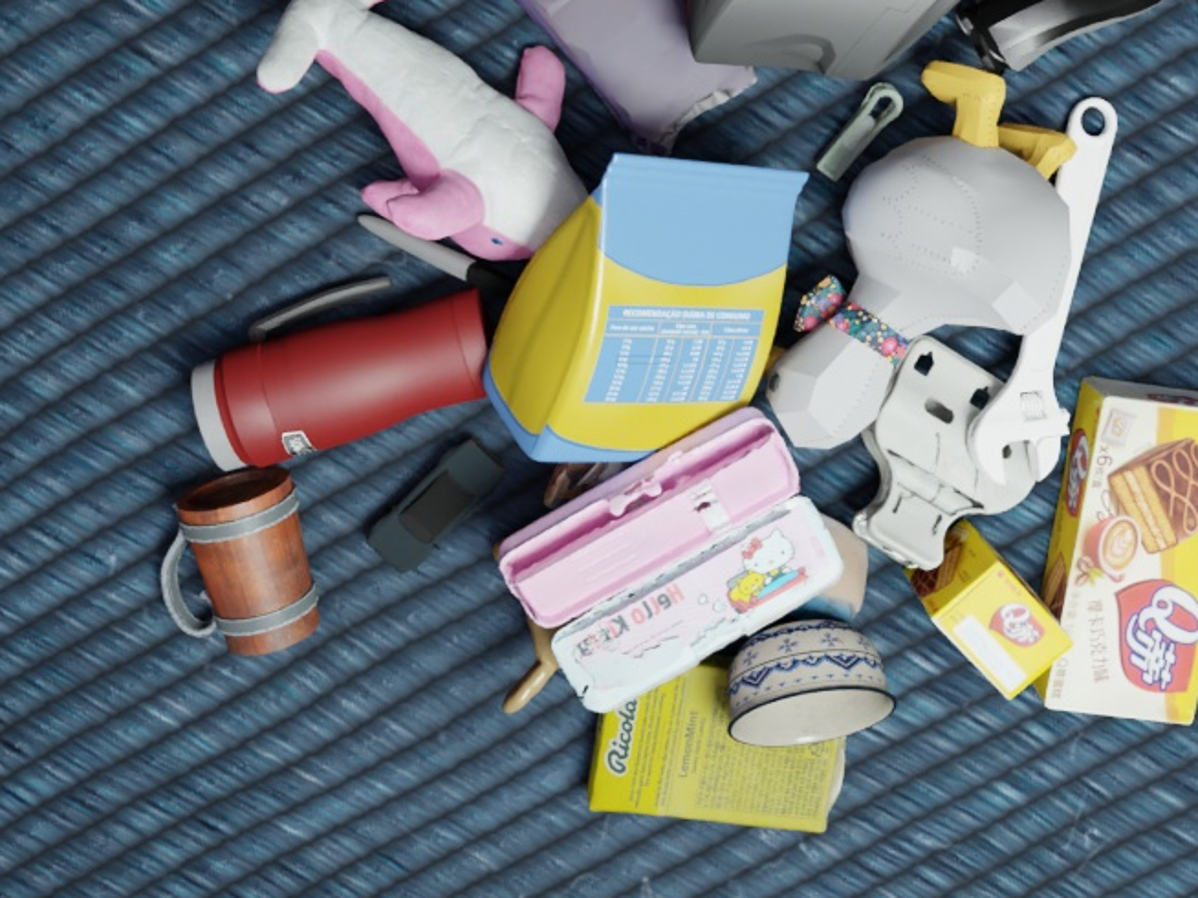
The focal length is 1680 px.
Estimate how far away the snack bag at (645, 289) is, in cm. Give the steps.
Opposite edges: (501, 313), (782, 311)
True size across the view ≈ 18.0 cm
Size in the image = √((782 − 501)² + (313 − 311)²) = 281 px
Distance = focal length × true size / size in the image = 1680 × 18.0 / 281 = 107.6 cm
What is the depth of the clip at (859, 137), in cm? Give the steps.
Opposite edges: (896, 88), (818, 174)
True size across the view ≈ 7.9 cm
Size in the image = √((896 − 818)² + (174 − 88)²) = 116 px
Distance = focal length × true size / size in the image = 1680 × 7.9 / 116 = 114.4 cm
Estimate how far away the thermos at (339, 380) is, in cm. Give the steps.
Opposite edges: (195, 418), (488, 345)
True size across the view ≈ 20.7 cm
Size in the image = √((488 − 195)² + (418 − 345)²) = 302 px
Distance = focal length × true size / size in the image = 1680 × 20.7 / 302 = 115.2 cm
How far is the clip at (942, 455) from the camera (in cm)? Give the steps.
Opposite edges: (999, 378), (886, 556)
True size across the view ≈ 14.7 cm
Size in the image = √((999 − 886)² + (556 − 378)²) = 211 px
Distance = focal length × true size / size in the image = 1680 × 14.7 / 211 = 117.0 cm
